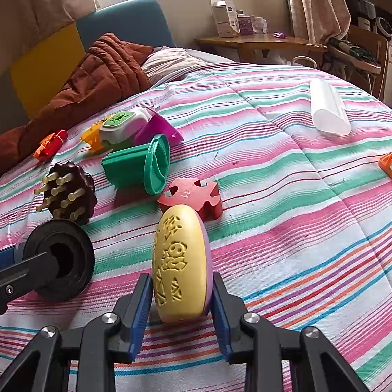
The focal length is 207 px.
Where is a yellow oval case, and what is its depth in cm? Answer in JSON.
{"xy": [180, 268], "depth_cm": 10.1}
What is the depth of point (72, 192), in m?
0.16
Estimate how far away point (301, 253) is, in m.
0.12
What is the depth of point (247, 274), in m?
0.12
